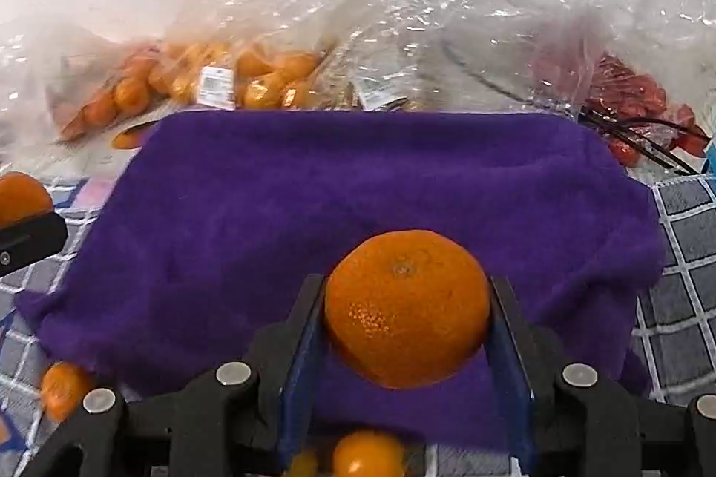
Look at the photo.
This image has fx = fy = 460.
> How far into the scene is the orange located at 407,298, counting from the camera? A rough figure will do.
The camera is 10 cm from the orange located at 407,298.
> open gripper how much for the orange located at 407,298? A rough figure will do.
Somewhere near 4 cm.
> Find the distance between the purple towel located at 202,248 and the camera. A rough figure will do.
Around 29 cm.
